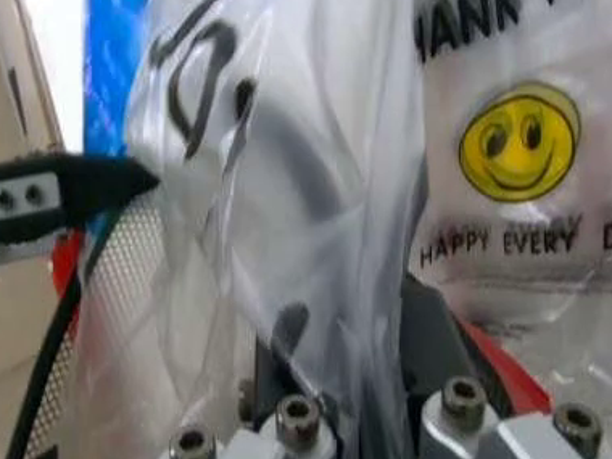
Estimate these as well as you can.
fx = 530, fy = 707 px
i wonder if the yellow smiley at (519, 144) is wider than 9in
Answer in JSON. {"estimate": false}
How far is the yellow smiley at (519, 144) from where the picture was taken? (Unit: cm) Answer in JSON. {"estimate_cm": 39.8}
